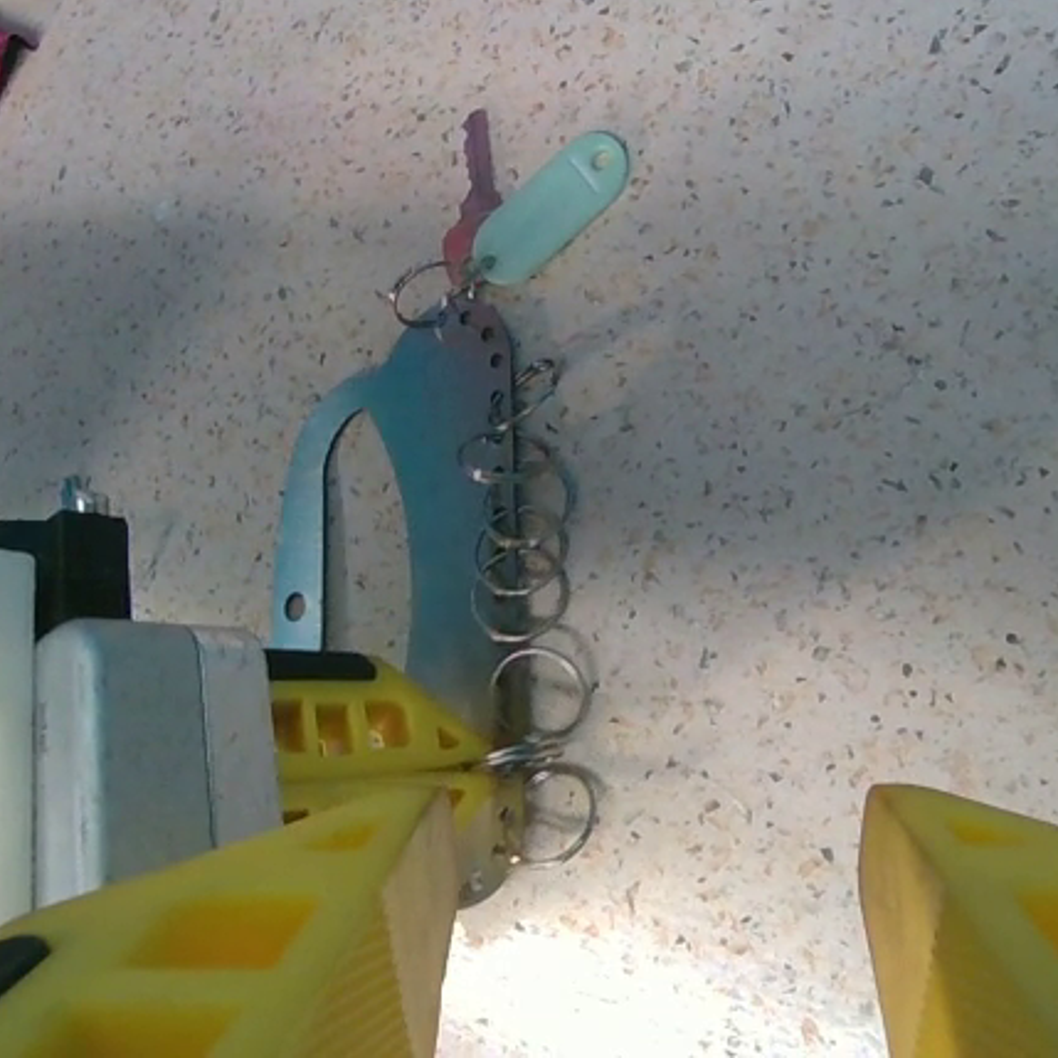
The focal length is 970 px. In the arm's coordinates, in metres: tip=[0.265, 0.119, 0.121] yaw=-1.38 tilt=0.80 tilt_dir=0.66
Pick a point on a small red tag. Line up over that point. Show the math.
Small red tag: pixel (472, 151)
Where the gripper would land: (892, 768)
Error right in the image ≈ -0.104 m
Error up in the image ≈ 0.163 m
Image right, in the arm's axes = (cos(yaw), sin(yaw)) = (cos(-1.38), sin(-1.38)) = (0.190, -0.982)
Image up, in the arm's axes = (-sin(yaw), cos(yaw)) = (0.982, 0.190)
Move = error right · image right + error up · image up = -0.104 · (0.190, -0.982) + 0.163 · (0.982, 0.190) = (0.140, 0.133) m
Goal = tip + move = (0.265, 0.119) + (0.140, 0.133) = (0.405, 0.252) m
Length of the move = √(0.140² + 0.133²) = 0.193 m
Lined up to begin with (within 0.02 m)? 0.193 ≥ 0.02, so no
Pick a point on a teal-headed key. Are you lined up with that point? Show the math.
Teal-headed key: pixel (546, 208)
Where the gripper would land: (892, 768)
Error right in the image ≈ -0.080 m
Error up in the image ≈ 0.140 m
Image right, in the arm's axes = (cos(yaw), sin(yaw)) = (cos(-1.38), sin(-1.38)) = (0.190, -0.982)
Image up, in the arm's axes = (-sin(yaw), cos(yaw)) = (0.982, 0.190)
Move = error right · image right + error up · image up = -0.080 · (0.190, -0.982) + 0.140 · (0.982, 0.190) = (0.122, 0.105) m
Goal = tip + move = (0.265, 0.119) + (0.122, 0.105) = (0.387, 0.224) m
Length of the move = √(0.122² + 0.105²) = 0.161 m
Lined up (within 0.02 m)? 0.161 ≥ 0.02, so no
